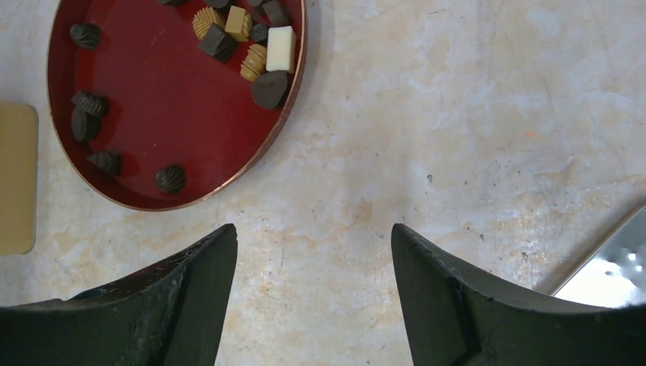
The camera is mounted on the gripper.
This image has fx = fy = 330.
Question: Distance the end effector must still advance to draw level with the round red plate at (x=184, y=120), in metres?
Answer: 0.177 m more.

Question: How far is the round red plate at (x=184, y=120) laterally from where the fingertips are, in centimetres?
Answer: Something like 13.2 cm to the left.

